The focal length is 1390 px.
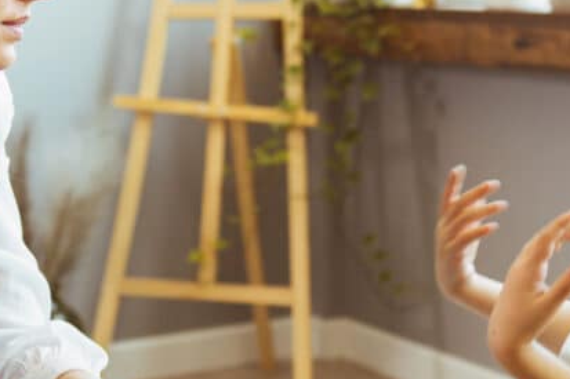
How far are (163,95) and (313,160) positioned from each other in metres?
0.47

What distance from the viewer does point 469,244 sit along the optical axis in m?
1.44

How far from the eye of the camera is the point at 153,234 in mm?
3510

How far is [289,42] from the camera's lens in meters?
3.29

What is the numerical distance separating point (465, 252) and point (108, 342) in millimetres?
2009

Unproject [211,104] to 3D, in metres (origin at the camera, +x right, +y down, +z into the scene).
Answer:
(-0.17, -0.20, 3.26)

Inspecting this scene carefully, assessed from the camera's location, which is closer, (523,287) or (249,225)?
(523,287)

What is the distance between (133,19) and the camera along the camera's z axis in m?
3.38

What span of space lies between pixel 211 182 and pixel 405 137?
1.66ft

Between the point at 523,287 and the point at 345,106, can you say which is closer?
the point at 523,287

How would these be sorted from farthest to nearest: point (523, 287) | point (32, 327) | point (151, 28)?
point (151, 28)
point (32, 327)
point (523, 287)

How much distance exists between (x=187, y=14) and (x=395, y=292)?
890 millimetres

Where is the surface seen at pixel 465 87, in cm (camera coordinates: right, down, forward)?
(42, -24, 324)

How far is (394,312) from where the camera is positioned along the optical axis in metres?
3.56

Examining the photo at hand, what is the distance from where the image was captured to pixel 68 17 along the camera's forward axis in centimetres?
328

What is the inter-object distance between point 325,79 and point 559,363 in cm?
237

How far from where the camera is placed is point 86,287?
11.2 ft

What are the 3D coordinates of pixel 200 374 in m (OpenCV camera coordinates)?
(-0.22, 0.48, 3.59)

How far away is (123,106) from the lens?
3.24 meters

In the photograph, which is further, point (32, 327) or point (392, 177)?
point (392, 177)

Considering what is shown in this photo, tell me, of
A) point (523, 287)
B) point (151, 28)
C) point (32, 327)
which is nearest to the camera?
point (523, 287)

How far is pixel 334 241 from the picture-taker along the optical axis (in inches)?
147

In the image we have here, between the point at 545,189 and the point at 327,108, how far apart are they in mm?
812
